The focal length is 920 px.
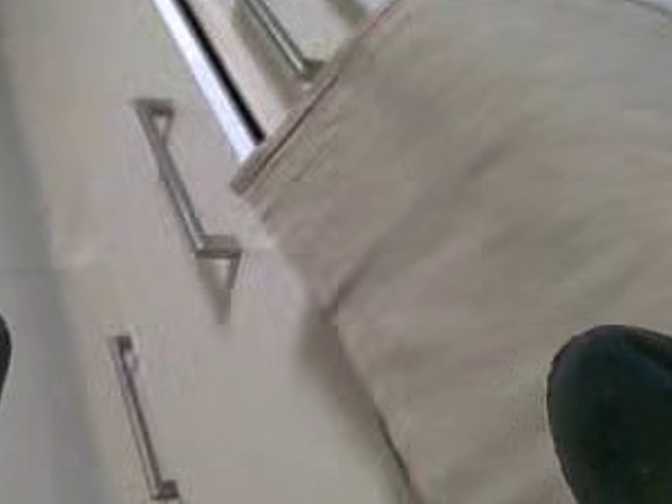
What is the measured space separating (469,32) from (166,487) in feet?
1.60

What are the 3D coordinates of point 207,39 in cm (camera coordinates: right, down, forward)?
(-10.3, -16.9, 72.8)

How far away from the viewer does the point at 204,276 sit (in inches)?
26.42

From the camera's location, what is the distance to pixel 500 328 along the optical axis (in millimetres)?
342

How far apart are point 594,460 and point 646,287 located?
21.8 centimetres

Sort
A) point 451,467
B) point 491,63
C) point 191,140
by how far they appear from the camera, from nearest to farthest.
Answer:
point 451,467 → point 491,63 → point 191,140

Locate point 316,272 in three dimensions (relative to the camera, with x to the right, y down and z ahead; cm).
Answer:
(-0.9, 1.0, 43.0)

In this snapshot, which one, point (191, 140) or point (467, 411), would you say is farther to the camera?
point (191, 140)

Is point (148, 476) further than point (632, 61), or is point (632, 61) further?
point (148, 476)

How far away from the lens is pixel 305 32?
567mm

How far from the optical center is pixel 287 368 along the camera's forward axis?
0.55 metres

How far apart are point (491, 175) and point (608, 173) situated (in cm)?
4.5

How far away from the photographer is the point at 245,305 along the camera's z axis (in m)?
0.60

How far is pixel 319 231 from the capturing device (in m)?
0.43

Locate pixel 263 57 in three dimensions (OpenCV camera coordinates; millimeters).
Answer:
(-50, -131, 623)

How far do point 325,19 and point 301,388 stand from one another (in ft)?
0.71

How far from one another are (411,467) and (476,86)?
0.16 meters

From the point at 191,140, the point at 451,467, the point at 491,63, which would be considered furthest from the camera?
the point at 191,140

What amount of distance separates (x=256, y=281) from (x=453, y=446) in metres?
0.27

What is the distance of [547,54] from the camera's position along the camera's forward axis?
414 millimetres

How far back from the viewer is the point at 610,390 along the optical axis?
98 millimetres

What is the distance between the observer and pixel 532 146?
362 millimetres
